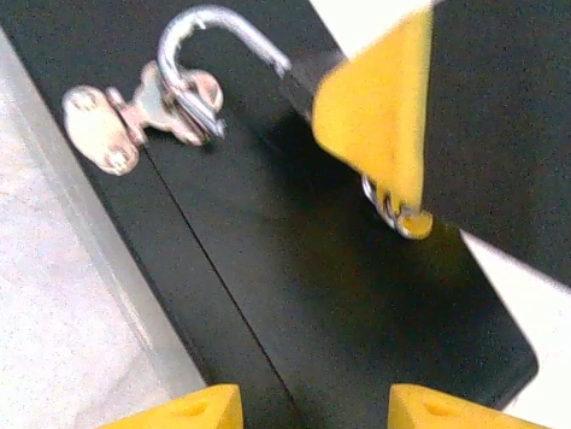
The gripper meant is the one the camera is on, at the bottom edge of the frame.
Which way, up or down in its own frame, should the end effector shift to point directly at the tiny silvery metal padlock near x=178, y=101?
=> up
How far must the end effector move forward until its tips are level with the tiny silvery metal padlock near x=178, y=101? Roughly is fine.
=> 2 inches
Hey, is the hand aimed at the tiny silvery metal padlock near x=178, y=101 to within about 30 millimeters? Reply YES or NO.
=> NO
